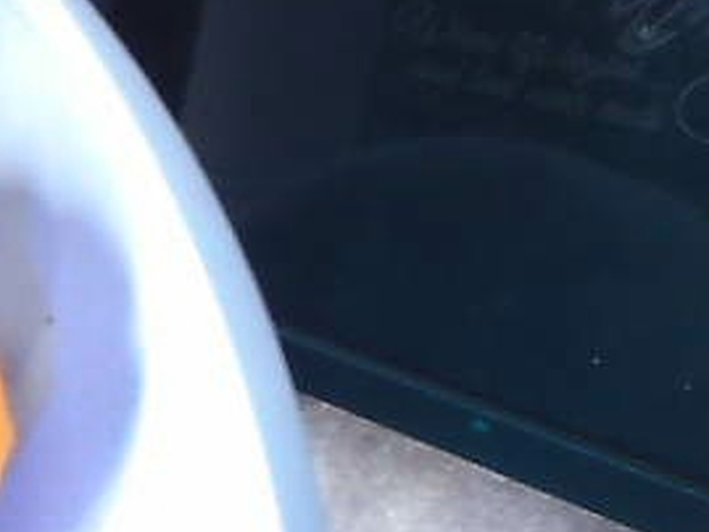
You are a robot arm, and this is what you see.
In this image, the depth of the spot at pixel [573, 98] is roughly 21.7 cm.
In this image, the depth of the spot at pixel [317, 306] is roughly 24.0 cm.
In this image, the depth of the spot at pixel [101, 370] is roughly 14.5 cm.
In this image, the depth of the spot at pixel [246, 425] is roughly 9.9 cm.
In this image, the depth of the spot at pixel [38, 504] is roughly 15.3 cm.
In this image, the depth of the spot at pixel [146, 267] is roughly 13.1 cm.
